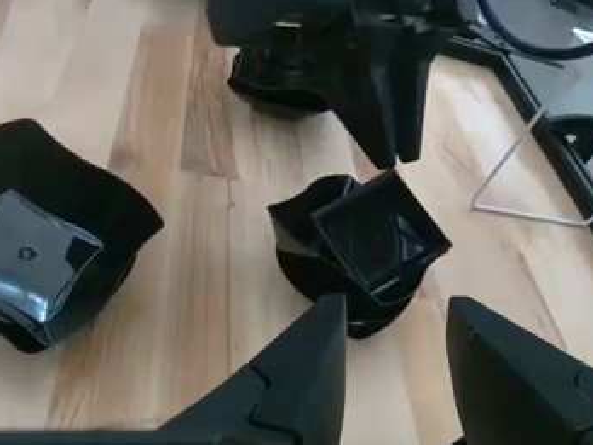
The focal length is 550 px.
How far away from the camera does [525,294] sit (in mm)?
390

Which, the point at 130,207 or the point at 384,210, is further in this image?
the point at 384,210

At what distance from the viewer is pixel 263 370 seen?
7.4 cm

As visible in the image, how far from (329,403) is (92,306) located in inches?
7.77

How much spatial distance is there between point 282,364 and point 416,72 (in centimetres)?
27.8

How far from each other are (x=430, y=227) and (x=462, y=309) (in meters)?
0.24

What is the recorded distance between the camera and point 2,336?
0.852 ft

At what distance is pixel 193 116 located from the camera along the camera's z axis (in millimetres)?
417

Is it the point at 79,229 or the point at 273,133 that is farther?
the point at 273,133

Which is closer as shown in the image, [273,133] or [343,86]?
[343,86]

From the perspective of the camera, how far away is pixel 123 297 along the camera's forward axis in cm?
29.3

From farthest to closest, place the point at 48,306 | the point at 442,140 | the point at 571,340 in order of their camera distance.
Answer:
the point at 442,140, the point at 571,340, the point at 48,306

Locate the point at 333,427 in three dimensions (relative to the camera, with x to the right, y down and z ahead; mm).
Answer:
(6, 31, 85)

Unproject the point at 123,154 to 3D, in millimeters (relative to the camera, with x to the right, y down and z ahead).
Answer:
(-110, -44, 367)

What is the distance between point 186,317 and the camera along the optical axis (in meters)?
0.29

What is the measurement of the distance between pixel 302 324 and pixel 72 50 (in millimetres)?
401

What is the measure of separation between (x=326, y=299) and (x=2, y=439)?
2.76 inches

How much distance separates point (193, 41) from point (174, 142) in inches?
5.59

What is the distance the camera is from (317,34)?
0.31 meters

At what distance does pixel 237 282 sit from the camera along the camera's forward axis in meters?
0.32

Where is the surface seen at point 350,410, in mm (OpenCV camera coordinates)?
(28, 97, 286)

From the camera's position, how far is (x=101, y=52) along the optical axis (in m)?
0.44

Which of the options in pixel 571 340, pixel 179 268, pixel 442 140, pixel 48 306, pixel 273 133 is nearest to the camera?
pixel 48 306
